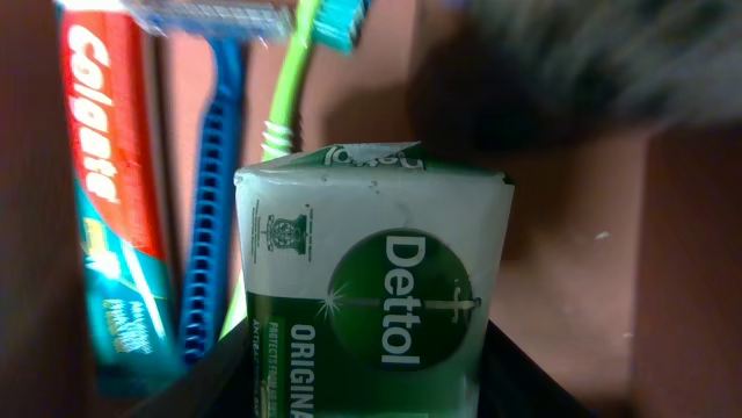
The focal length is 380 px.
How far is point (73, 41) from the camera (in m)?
0.104
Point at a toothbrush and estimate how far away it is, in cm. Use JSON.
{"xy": [331, 19], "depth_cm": 10.4}
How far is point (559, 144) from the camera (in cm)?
11.3
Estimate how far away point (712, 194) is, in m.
0.111
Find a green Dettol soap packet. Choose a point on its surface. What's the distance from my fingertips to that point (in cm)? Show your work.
Where the fingertips would meet: pixel (366, 345), depth ≈ 9.5 cm
Green Dettol soap packet: pixel (375, 221), depth ≈ 6.8 cm
Ahead = object depth - fingertip depth = 6.8 - 9.5 = -2.7 cm
Right of the fingertips ≈ 0.2 cm
Down from the fingertips ≈ -3.2 cm
Total distance = √(ahead² + right² + down²) = √((-2.7)² + 0.2² + (-3.2)²) = 4.2 cm
